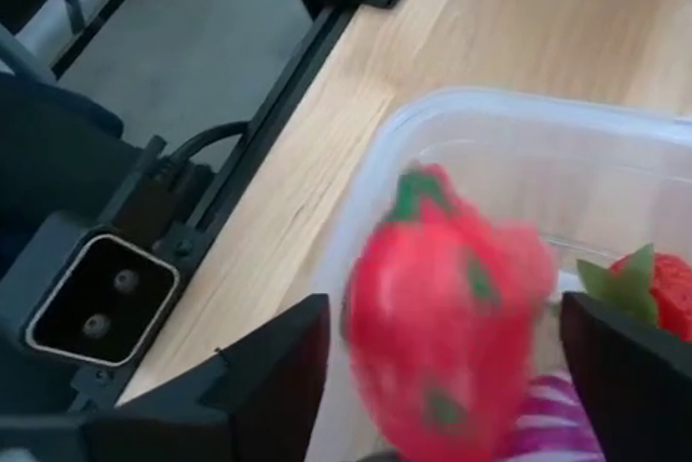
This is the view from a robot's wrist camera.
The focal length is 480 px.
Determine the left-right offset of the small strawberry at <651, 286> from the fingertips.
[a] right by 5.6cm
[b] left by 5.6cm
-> a
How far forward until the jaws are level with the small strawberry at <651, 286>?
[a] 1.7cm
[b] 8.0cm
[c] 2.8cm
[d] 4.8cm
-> a
